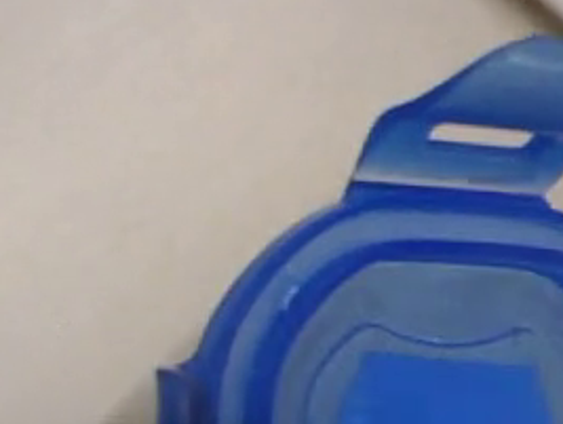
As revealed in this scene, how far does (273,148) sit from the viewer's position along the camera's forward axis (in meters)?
0.24

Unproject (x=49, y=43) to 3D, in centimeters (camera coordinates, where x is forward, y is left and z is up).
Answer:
(22.9, 5.1, 3.7)

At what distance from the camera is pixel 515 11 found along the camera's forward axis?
28.0 centimetres

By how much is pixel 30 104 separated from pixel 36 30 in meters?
0.02

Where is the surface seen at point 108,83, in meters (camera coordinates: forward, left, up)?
(0.232, 0.039, 0.029)

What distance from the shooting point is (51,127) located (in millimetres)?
224

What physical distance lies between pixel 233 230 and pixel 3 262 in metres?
0.05

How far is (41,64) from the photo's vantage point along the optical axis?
227 millimetres

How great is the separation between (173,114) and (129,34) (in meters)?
0.02

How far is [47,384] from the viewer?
0.21 meters

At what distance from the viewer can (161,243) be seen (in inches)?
8.92

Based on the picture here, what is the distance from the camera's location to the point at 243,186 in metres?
0.24

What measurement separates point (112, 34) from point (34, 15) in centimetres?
1.8

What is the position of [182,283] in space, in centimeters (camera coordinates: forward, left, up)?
(22.6, 2.2, -1.6)

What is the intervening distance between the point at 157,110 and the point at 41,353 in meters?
0.06

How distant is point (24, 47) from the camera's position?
22.7cm

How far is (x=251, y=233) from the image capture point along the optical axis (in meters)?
0.23
